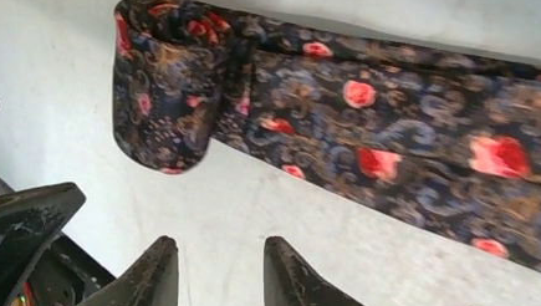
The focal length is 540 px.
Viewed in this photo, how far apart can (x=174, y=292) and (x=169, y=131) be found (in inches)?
4.24

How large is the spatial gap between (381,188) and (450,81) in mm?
52

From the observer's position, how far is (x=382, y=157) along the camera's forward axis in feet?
0.723

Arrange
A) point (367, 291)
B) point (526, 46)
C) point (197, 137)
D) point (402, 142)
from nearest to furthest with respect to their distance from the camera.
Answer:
point (526, 46) → point (402, 142) → point (197, 137) → point (367, 291)

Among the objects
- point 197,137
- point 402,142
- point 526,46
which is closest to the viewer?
point 526,46

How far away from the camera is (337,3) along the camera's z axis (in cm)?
21.6

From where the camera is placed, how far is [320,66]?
0.718ft

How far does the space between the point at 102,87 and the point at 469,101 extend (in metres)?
0.208

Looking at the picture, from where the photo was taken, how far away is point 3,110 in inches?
15.26

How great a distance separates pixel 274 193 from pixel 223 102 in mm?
53

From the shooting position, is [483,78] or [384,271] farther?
[384,271]

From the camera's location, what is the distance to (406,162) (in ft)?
0.703

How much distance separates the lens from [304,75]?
225 millimetres

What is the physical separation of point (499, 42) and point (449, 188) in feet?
0.175

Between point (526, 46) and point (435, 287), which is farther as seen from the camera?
point (435, 287)

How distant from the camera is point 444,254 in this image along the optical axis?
0.732ft

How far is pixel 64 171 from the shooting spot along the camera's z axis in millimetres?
365

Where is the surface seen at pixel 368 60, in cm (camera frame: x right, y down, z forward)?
(3.7, -3.5, 21.0)

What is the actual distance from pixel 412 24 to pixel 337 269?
0.117 m

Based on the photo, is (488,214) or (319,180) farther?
(319,180)

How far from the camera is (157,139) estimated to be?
0.736 ft

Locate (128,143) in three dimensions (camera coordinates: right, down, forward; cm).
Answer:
(-6.4, -0.4, 23.7)

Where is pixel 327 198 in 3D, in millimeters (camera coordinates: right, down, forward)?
(25, 21, 247)
